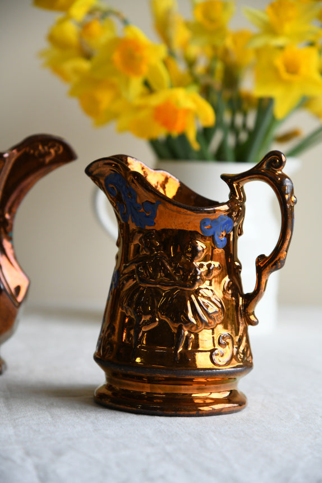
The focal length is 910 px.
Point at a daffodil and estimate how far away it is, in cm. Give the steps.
Location: (168, 115)
Opposite edges: (119, 119), (214, 112)
Span in pixels = √((214 − 119)² + (119 − 112)²) = 95 px
Real span ≈ 7.1 cm
Distance = focal length × real span / span in pixels = 910 × 7.1 / 95 = 68.0 cm
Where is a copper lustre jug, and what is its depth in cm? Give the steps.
Location: (180, 290)
Opposite edges: (166, 413), (191, 191)
Span in pixels = √((191 − 166)² + (413 − 191)²) = 223 px
Real span ≈ 12.0 cm
Distance = focal length × real span / span in pixels = 910 × 12.0 / 223 = 49.0 cm
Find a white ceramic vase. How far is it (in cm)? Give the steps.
Location: (253, 222)
Opposite edges: (159, 160), (278, 274)
Span in pixels = √((278 − 159)² + (274 − 160)²) = 165 px
Real span ≈ 13.5 cm
Distance = focal length × real span / span in pixels = 910 × 13.5 / 165 = 74.5 cm
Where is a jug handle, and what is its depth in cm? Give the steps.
Location: (286, 228)
Opposite edges: (254, 324), (271, 151)
Span in pixels = √((271 − 254)² + (324 − 151)²) = 174 px
Real span ≈ 9.4 cm
Distance = focal length × real span / span in pixels = 910 × 9.4 / 174 = 49.2 cm
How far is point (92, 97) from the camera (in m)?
0.737
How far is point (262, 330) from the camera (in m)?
0.767
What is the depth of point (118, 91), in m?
0.731
